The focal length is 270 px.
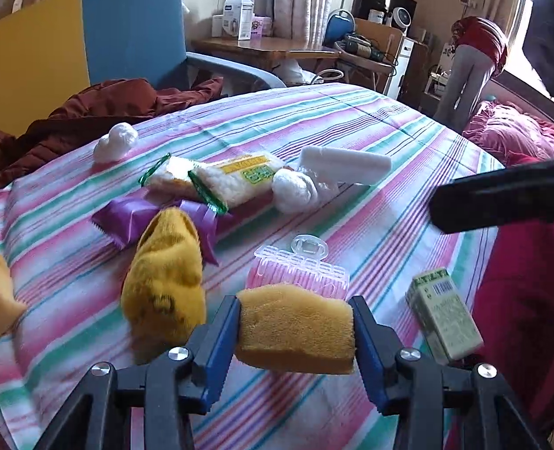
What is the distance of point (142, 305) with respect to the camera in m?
0.129

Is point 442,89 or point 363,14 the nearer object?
point 363,14

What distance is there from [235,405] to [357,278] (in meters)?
0.136

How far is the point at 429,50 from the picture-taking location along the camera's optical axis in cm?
204.0

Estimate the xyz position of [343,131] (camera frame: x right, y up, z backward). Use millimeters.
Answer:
(109, 156, -425)

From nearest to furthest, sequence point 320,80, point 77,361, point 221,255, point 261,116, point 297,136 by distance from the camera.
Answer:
point 77,361 → point 221,255 → point 297,136 → point 261,116 → point 320,80

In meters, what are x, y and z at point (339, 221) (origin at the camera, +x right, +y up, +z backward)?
(0.062, 0.004, -0.263)

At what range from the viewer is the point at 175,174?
0.261 metres

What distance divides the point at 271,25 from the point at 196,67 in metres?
0.752

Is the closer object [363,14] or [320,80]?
[320,80]

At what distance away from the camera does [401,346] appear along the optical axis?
7.8 cm

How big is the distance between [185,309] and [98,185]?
217 mm

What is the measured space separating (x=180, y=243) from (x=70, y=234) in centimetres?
15.4

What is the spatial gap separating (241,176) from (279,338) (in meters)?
0.164

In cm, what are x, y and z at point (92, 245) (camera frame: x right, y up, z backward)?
(-16.6, -1.7, -20.3)

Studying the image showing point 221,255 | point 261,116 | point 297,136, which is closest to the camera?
point 221,255

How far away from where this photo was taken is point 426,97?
2.129 meters

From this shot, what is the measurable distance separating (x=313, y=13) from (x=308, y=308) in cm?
163.5

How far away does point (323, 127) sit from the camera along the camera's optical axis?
0.424 metres

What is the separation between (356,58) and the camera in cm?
145.9

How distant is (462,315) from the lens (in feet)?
0.492

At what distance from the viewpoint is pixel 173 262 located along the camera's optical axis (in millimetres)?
142

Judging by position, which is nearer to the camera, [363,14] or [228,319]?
[228,319]
